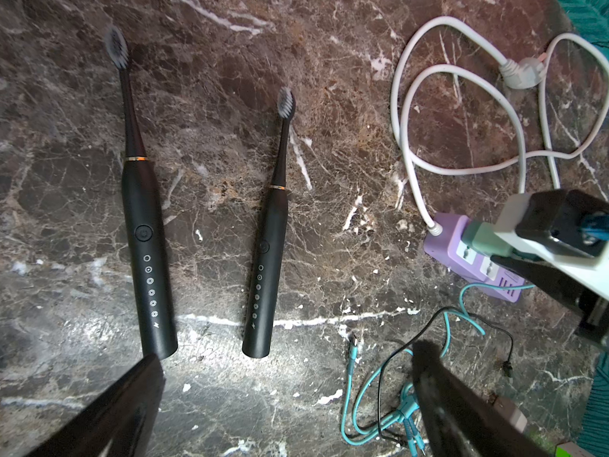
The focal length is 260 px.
Please report the distance between the fingertips and the lilac plastic power strip @ 457,253. Spell it out.

twenty-seven centimetres

